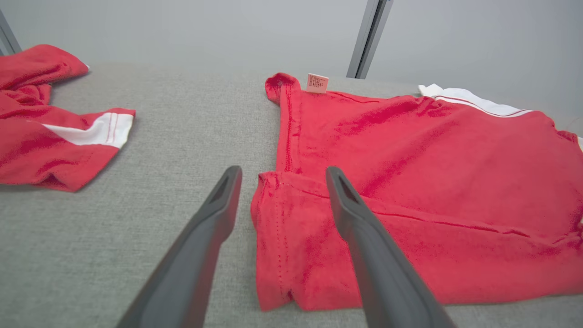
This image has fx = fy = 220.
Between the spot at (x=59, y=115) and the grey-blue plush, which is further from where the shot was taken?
not visible
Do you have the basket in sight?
no
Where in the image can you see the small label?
(x=317, y=83)
